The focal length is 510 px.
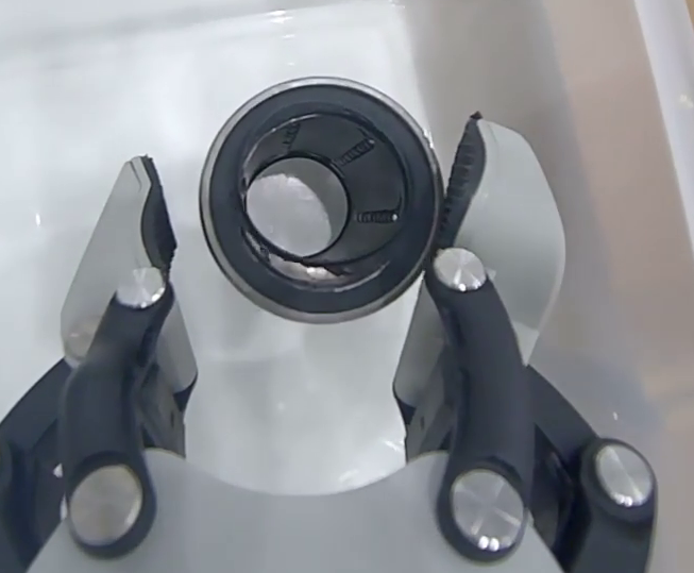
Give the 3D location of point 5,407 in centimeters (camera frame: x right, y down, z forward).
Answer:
(-10.9, 3.9, 16.6)

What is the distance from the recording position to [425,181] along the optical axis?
0.105 m

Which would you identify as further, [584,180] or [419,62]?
[419,62]

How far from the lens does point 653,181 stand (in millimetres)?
95

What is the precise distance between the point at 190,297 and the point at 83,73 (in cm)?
8.4

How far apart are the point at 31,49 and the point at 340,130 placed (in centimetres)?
12.2

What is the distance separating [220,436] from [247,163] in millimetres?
107

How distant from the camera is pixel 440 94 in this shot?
16.9 centimetres

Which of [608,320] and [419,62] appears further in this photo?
[419,62]

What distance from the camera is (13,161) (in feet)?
0.515

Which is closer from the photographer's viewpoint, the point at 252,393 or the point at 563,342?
the point at 563,342

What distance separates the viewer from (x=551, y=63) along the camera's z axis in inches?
4.39

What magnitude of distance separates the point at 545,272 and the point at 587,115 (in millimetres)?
38

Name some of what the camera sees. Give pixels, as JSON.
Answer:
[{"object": "black ring-shaped bushing", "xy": [315, 202]}]

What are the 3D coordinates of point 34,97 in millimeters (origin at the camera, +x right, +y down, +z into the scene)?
(-107, -62, 155)

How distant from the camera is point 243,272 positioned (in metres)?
0.104

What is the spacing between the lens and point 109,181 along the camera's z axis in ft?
0.534

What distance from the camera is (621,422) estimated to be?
12.6cm
